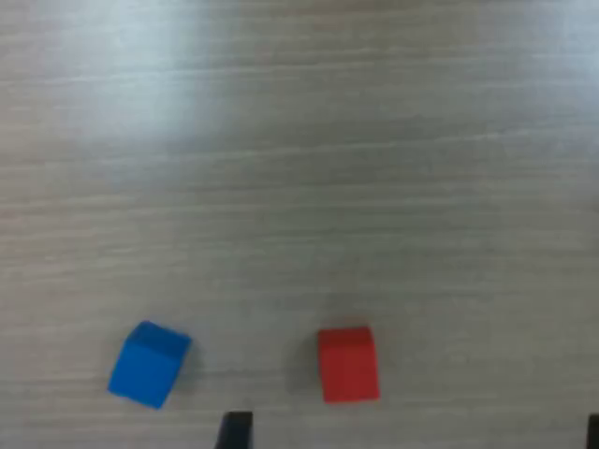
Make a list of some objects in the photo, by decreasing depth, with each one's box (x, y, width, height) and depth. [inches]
red cube: [318, 327, 62, 76], 9.9 in
blue cube: [108, 321, 83, 88], 9.8 in

